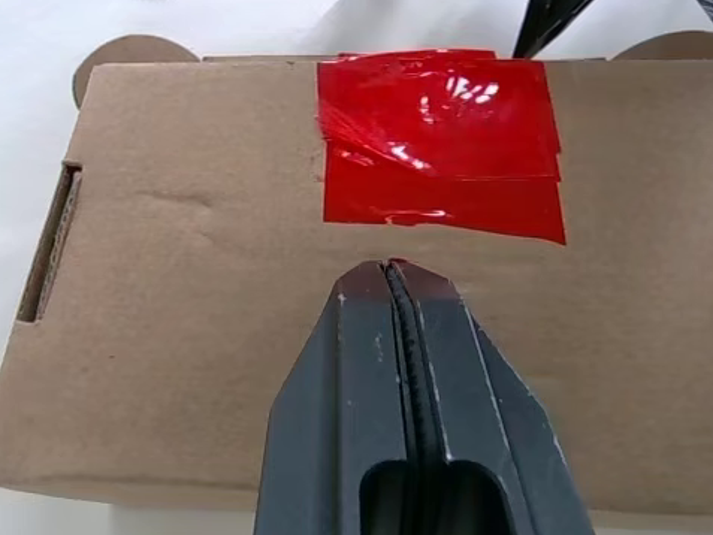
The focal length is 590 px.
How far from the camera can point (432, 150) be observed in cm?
11.9

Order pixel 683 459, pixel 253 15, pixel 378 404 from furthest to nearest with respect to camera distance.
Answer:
1. pixel 253 15
2. pixel 683 459
3. pixel 378 404

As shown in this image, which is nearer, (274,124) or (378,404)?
(378,404)

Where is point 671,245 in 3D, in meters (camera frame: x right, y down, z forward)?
(0.058, -0.004, 0.109)

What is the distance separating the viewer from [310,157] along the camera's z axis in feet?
0.389

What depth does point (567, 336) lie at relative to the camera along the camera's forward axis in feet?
0.332

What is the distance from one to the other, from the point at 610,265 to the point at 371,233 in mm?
44

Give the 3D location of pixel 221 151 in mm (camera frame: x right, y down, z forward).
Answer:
(-28, -24, 119)

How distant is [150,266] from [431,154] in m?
0.059

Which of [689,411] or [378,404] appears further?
[689,411]

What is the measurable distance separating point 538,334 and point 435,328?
0.120ft

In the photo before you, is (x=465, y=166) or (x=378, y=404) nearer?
(x=378, y=404)

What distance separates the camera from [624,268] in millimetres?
107

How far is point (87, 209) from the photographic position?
11.6 centimetres

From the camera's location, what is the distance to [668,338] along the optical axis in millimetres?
102

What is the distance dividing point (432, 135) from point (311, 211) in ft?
0.099

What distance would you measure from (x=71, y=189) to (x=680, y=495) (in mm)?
124

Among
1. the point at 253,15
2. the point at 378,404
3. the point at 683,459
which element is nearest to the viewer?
the point at 378,404

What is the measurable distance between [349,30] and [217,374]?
0.152 metres

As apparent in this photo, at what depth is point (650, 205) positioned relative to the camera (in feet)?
0.371

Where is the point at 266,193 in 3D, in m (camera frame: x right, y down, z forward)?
(-0.018, -0.015, 0.115)

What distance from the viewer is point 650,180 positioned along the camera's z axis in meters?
0.115

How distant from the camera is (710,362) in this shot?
0.330ft
